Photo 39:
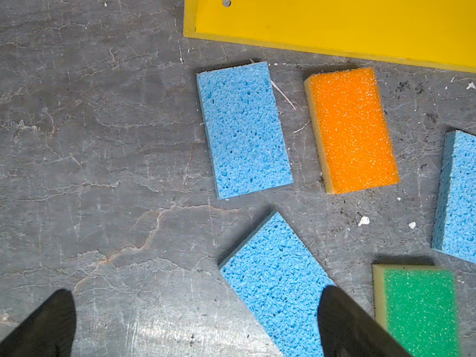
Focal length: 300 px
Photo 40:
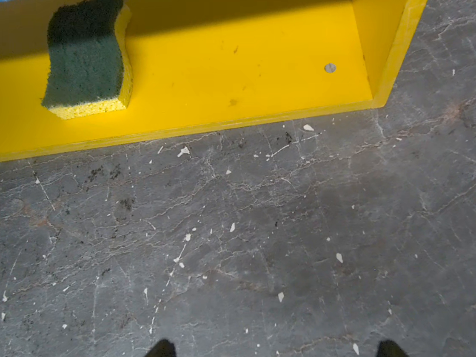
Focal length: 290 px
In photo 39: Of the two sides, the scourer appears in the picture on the right.
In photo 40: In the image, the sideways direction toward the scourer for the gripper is left.
